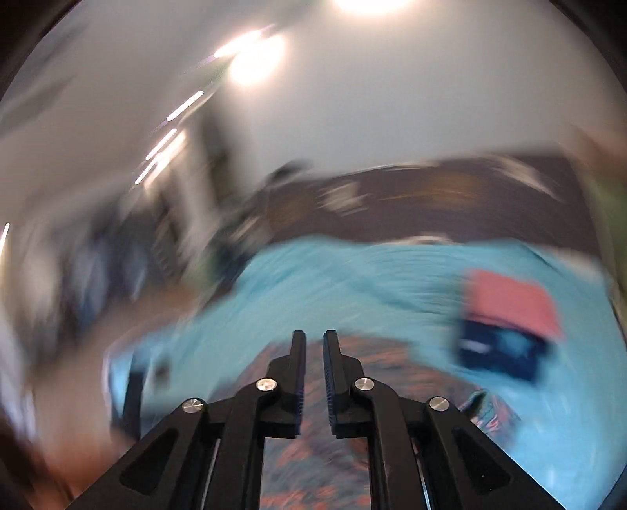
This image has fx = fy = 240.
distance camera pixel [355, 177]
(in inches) Estimated at 49.7 in.
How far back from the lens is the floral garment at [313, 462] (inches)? That's 10.1 in.
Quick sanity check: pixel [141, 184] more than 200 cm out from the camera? yes
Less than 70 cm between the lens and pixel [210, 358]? yes
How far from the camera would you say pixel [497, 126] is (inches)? It's about 30.0 in away.
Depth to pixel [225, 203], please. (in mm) That's 3149 mm.
